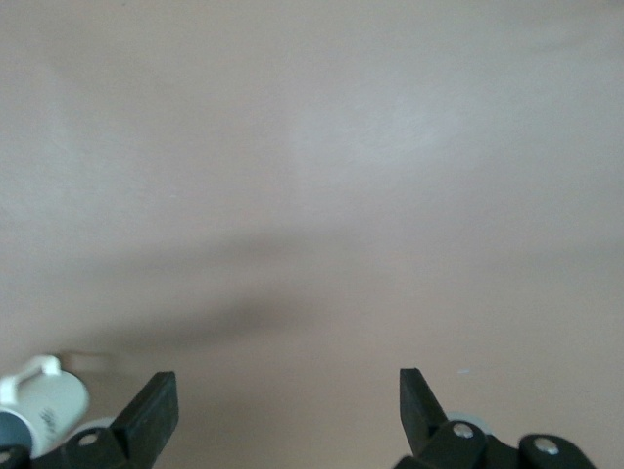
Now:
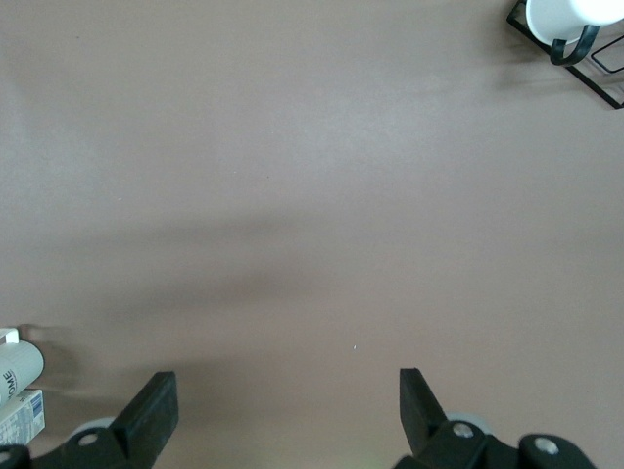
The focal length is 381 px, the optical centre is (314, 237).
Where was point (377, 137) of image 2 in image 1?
[490, 105]
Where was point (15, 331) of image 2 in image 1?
[54, 359]
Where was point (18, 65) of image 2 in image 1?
[55, 42]
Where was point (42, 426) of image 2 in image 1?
out of view
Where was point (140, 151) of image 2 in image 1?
[197, 137]
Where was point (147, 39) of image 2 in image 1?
[204, 0]
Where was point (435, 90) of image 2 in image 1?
[565, 40]
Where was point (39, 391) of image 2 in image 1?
hidden
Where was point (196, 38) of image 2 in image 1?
out of view
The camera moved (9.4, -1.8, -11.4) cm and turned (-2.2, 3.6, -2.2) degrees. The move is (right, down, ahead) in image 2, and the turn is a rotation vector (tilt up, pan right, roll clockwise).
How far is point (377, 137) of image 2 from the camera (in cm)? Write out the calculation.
In image 1: (490, 105)
Lens distortion: small
With the camera's turn undone = (490, 105) rotated by (2.2, -3.6, 2.2) degrees = (469, 99)
Shift in x = 469 - 377 = 92 px
Pixels from centre = 469 - 314 = 155 px
Depth = (focal length * move right - pixels from centre * move ahead) / shift = (381 * 9.4 - 155 * (-11.4)) / 92 = (3581.4 - (-1767)) / 92 = 5348.4 / 92 = 58.1 cm
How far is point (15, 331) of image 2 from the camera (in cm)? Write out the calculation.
In image 1: (54, 359)
Lens distortion: small
With the camera's turn undone = (54, 359) rotated by (2.2, -3.6, 2.2) degrees = (16, 338)
Shift in y = 338 - 331 = 7 px, too small to triangulate
Depth by eye ~ 60.2 cm
